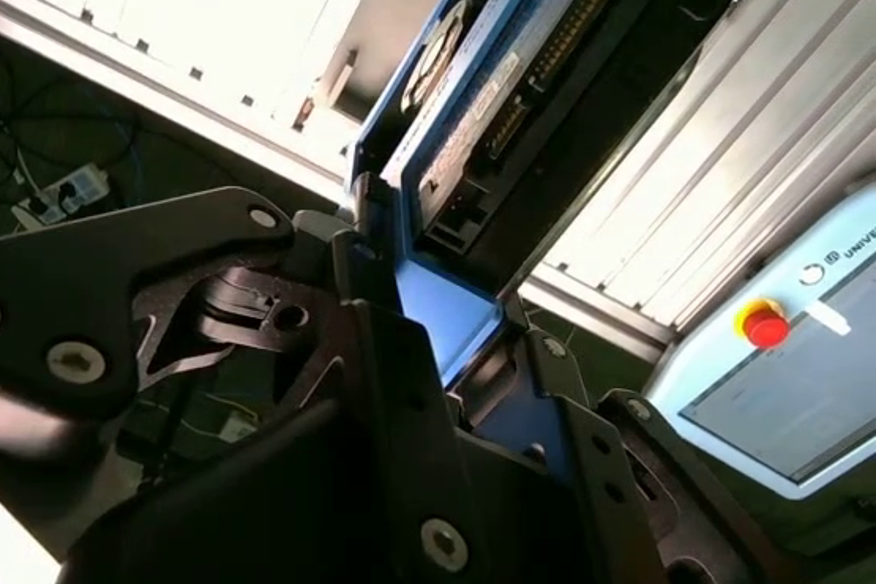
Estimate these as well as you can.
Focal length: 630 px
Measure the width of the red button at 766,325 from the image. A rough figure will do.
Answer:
0.03 m
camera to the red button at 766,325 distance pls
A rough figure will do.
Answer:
0.47 m
